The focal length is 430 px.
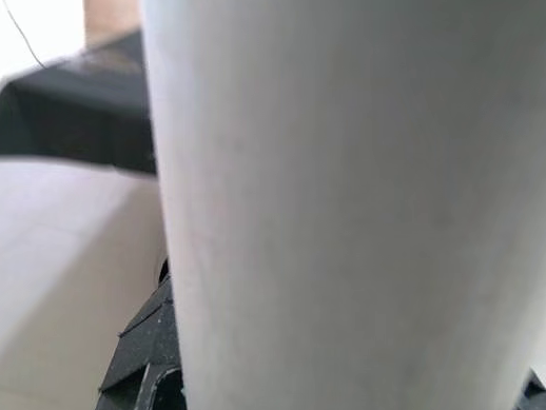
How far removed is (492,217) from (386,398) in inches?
1.07

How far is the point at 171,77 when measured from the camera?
0.05m

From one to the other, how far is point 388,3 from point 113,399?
6.6 cm

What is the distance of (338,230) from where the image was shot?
4.8 centimetres

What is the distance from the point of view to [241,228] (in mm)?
51

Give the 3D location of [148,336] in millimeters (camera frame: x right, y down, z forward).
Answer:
(-21, 22, 73)

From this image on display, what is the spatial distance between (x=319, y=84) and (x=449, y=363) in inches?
1.48

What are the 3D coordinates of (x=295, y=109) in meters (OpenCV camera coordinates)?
(0.002, -0.010, 0.045)

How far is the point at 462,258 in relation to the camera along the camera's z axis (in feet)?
0.16

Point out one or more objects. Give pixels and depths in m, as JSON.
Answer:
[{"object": "leg", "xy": [344, 184], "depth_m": 0.047}]

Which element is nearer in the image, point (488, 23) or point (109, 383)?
point (488, 23)

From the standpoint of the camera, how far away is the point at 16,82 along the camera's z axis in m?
0.50

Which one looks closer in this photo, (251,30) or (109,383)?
(251,30)

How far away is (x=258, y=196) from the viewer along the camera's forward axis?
0.05 meters

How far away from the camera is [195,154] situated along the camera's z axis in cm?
5.1

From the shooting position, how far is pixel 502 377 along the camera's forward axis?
5.9 cm
